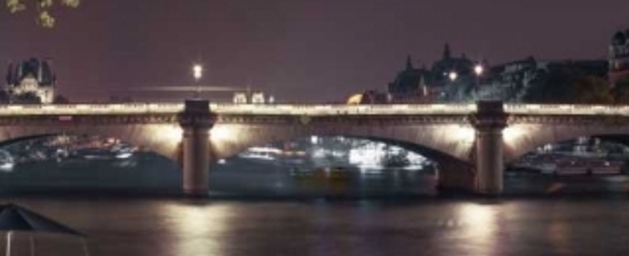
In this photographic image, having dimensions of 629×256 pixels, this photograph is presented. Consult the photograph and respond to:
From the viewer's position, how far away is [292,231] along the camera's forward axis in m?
70.7

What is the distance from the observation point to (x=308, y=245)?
63216 millimetres

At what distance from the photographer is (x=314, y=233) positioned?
229 feet

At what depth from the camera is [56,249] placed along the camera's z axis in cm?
5924

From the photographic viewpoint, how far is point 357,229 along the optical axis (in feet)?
237

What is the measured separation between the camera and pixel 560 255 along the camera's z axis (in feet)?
191

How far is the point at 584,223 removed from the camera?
75444 millimetres

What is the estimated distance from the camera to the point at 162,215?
80005 mm

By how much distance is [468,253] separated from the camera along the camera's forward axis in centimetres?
5905

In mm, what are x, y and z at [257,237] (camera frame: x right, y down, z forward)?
(-2529, 4868, 66311)
